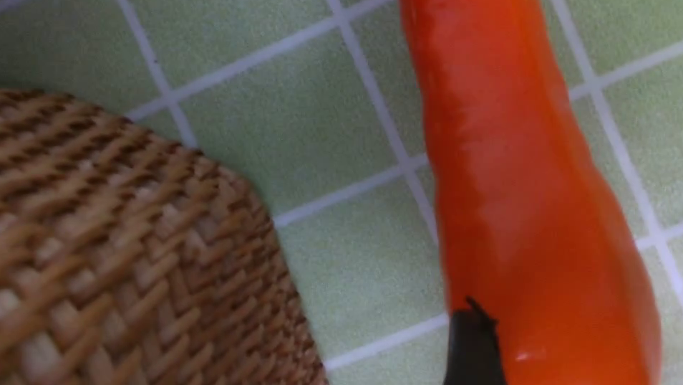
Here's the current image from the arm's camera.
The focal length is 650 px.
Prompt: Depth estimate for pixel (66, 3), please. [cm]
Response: 15.8 centimetres

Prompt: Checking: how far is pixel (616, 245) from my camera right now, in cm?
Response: 11.6 centimetres

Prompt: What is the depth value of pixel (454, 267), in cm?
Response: 12.4 centimetres

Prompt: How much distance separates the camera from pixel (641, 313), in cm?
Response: 11.3 centimetres

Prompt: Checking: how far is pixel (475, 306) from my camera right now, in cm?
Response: 11.8 centimetres

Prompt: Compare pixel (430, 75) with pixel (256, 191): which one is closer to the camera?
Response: pixel (430, 75)

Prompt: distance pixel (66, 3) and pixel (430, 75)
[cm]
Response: 9.0 centimetres

